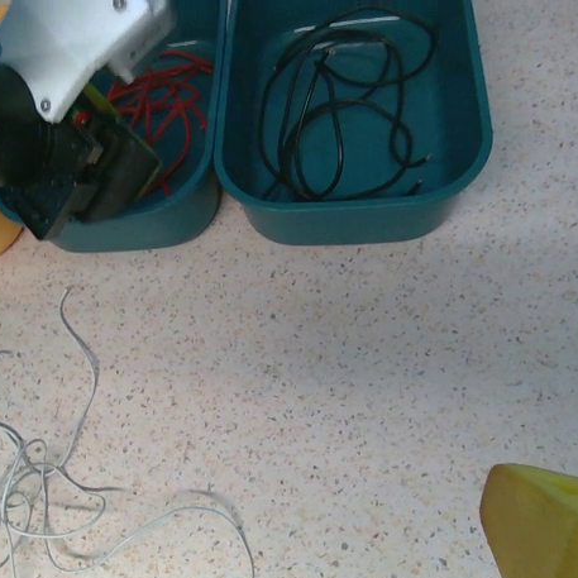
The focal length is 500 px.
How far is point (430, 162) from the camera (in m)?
0.349
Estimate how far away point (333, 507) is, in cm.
27.8
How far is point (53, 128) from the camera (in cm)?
24.1
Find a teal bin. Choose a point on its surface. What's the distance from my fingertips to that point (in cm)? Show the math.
Where the fingertips would meet: at (234, 492), depth ≈ 9.3 cm
Teal bin: at (445, 113), depth ≈ 35.3 cm
Ahead = object depth − fingertip depth = 35.3 − 9.3 = 26.0 cm
Right of the fingertips ≈ 15.6 cm
Down from the fingertips ≈ -17.5 cm
Straight-line distance = √(ahead² + right² + down²) = √(26.0² + 15.6² + (-17.5)²) = 35.0 cm
